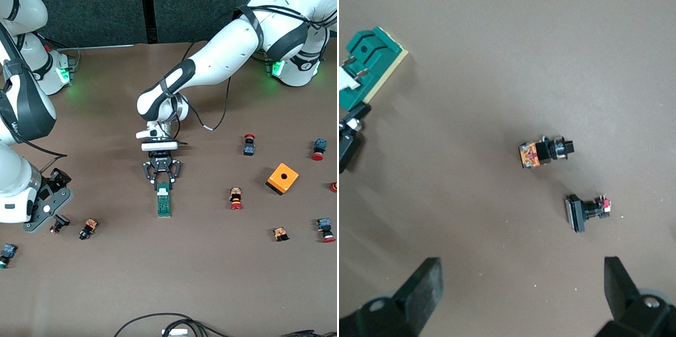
Needed: the hand-frame displacement taking the fingertips to the switch at (369,63). Measure in centimeters.
left: 21.4, then up: 16.9, then forward: 22.7
